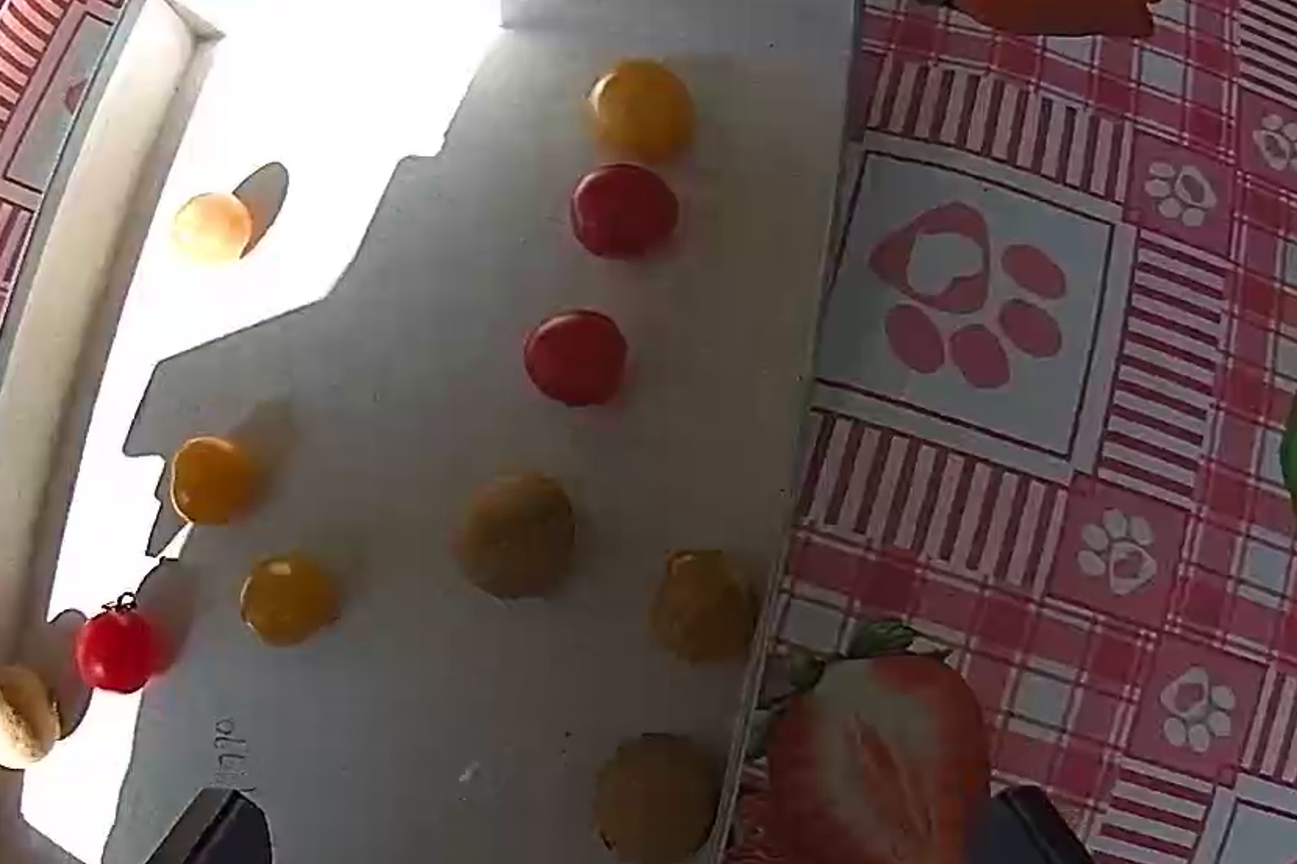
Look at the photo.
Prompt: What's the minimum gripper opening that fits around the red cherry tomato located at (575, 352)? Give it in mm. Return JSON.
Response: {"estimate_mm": 22}

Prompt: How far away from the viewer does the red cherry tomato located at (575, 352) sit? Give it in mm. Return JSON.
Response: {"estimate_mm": 203}

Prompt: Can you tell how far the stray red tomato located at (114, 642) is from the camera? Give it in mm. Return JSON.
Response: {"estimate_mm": 217}

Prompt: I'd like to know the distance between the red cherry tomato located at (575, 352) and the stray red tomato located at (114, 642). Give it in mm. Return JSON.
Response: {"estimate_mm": 135}

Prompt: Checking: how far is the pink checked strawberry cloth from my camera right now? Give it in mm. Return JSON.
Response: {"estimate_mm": 197}

